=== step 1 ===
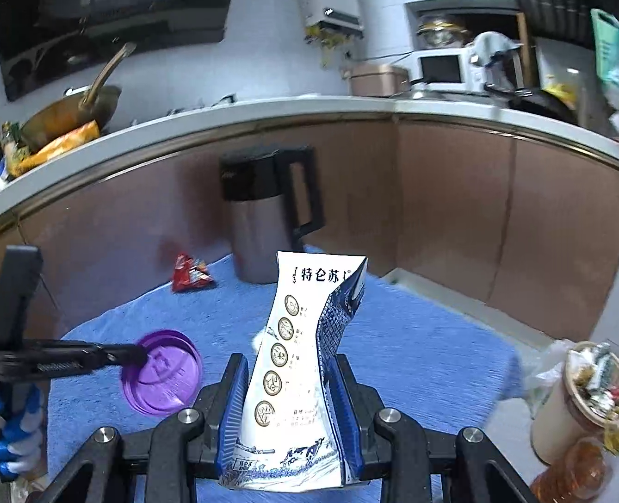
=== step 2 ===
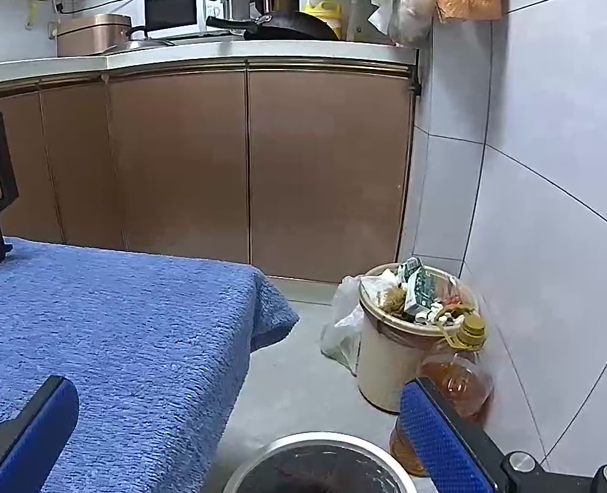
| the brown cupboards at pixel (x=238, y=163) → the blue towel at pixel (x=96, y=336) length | 82 cm |
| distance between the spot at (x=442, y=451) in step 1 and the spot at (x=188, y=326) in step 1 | 45 cm |
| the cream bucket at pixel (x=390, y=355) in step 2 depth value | 78 cm |
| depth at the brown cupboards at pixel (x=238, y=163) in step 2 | 109 cm |
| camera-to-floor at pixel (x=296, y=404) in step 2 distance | 87 cm |
